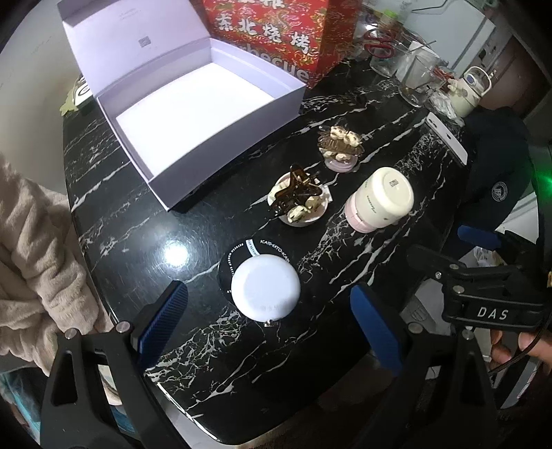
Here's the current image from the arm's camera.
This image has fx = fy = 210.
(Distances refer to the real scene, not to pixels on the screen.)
The estimated distance from point (370, 131) to point (385, 274) is 222 mm.
Measured from the camera, point (370, 131) is 294 mm away.
The estimated depth of point (385, 274) from the camera is 222 mm.
Relative to the camera, point (316, 314) sits at a depth of 201 mm.
Point (300, 178) sits 185 mm from the camera.
